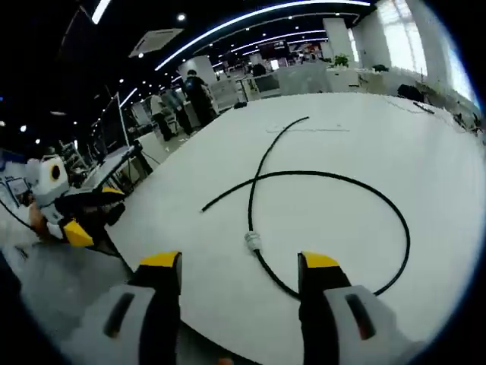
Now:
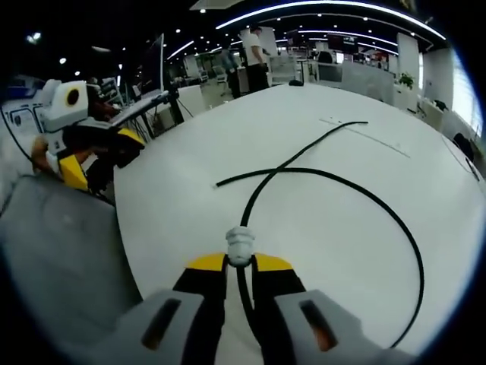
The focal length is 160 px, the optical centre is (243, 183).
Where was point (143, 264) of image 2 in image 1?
hidden
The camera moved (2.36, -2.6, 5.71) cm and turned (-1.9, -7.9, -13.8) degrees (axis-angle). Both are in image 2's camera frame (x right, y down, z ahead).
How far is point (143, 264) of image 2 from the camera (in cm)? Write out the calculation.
Match in image 1: hidden, so can't triangulate
Depth: about 18.3 cm
